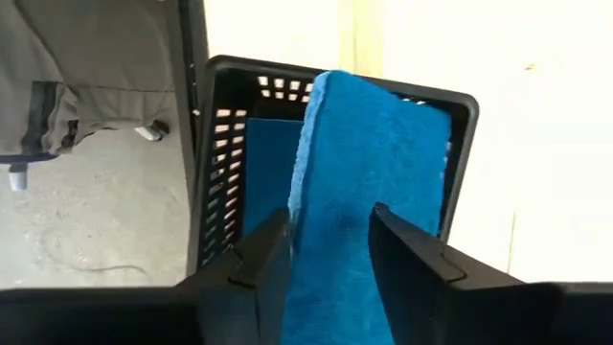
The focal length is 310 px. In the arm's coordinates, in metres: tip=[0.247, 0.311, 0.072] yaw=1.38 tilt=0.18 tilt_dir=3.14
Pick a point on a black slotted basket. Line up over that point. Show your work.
Black slotted basket: at (215, 144)
Spot straight below the gripper: (334, 223)
Gap right in the picture ≈ -0.051 m
Gap up in the picture ≈ 0.025 m
Picture right, in the arm's axes = (cos(yaw), sin(yaw)) = (cos(1.38), sin(1.38)) = (0.190, 0.982)
Picture up, in the arm's axes = (-sin(yaw), cos(yaw)) = (-0.982, 0.190)
Move = gap right × picture right + gap up × picture up = -0.051 × (0.190, 0.982) + 0.025 × (-0.982, 0.190) = (-0.034, -0.045) m
Goal = tip + move = (0.247, 0.311) + (-0.034, -0.045) = (0.213, 0.266) m
Length of the move = √((-0.034)² + (-0.045)²) = 0.056 m
Already lined up (within 0.02 m)? 0.056 ≥ 0.02, so no
